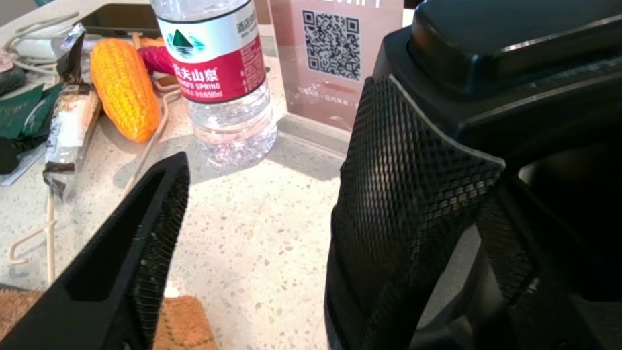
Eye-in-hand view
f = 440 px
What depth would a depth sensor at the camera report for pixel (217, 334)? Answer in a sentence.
Pixel (217, 334) sits about 0.232 meters away.
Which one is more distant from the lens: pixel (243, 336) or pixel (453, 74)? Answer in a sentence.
It would be pixel (243, 336).
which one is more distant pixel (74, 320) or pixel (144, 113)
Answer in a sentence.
Pixel (144, 113) lies farther out.
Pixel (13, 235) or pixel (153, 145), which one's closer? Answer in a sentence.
That would be pixel (13, 235).
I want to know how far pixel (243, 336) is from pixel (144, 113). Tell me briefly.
~0.215 meters
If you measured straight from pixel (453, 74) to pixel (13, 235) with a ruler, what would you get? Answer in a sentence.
I'd say 0.333 meters.
